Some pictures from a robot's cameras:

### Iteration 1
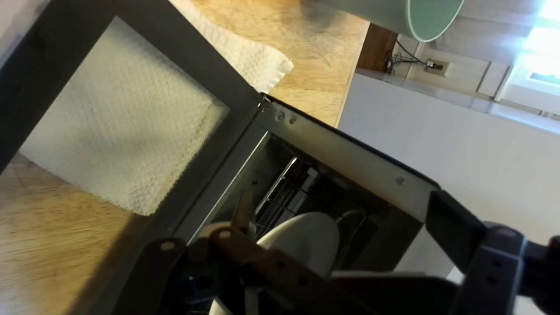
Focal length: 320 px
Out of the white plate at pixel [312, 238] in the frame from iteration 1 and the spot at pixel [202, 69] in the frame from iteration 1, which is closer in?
Between the white plate at pixel [312, 238] in the frame from iteration 1 and the spot at pixel [202, 69] in the frame from iteration 1, the lens is nearest to the spot at pixel [202, 69] in the frame from iteration 1.

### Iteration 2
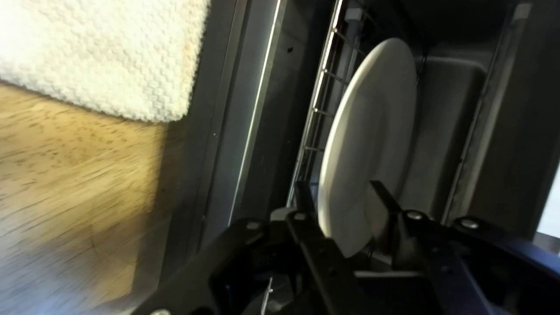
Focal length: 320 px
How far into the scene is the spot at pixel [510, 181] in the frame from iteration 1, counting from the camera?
The camera's distance to the spot at pixel [510, 181] in the frame from iteration 1 comes out to 1015 mm.

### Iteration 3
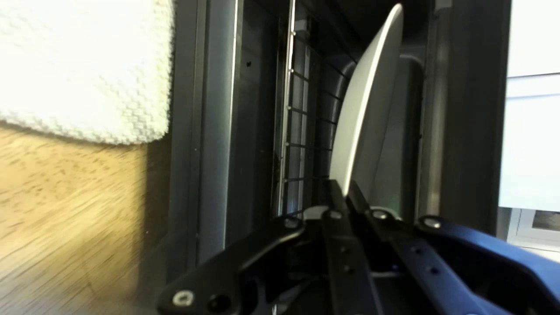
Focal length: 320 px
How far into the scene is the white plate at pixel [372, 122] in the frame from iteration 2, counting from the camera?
Relative to the camera, the white plate at pixel [372, 122] in the frame from iteration 2 sits at a depth of 253 mm.
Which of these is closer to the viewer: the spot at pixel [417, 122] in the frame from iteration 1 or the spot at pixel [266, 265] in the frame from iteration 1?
Between the spot at pixel [417, 122] in the frame from iteration 1 and the spot at pixel [266, 265] in the frame from iteration 1, the one that comes first in depth is the spot at pixel [266, 265] in the frame from iteration 1.
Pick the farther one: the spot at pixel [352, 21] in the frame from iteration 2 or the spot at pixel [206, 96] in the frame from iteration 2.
Looking at the spot at pixel [352, 21] in the frame from iteration 2 and the spot at pixel [206, 96] in the frame from iteration 2, the one further back is the spot at pixel [352, 21] in the frame from iteration 2.
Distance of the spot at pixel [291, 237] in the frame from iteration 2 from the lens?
The picture puts the spot at pixel [291, 237] in the frame from iteration 2 at a depth of 114 mm.
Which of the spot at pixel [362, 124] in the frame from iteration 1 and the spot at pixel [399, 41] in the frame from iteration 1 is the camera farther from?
Looking at the spot at pixel [362, 124] in the frame from iteration 1 and the spot at pixel [399, 41] in the frame from iteration 1, the one further back is the spot at pixel [399, 41] in the frame from iteration 1.
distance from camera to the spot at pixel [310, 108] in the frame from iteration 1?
The estimated depth of the spot at pixel [310, 108] in the frame from iteration 1 from the camera is 405 mm.
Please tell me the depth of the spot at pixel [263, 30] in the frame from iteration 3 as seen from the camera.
Measured from the camera, the spot at pixel [263, 30] in the frame from iteration 3 is 298 mm away.
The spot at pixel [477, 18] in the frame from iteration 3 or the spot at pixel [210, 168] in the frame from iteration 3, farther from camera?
Depth comparison of the spot at pixel [477, 18] in the frame from iteration 3 and the spot at pixel [210, 168] in the frame from iteration 3: the farther is the spot at pixel [210, 168] in the frame from iteration 3.
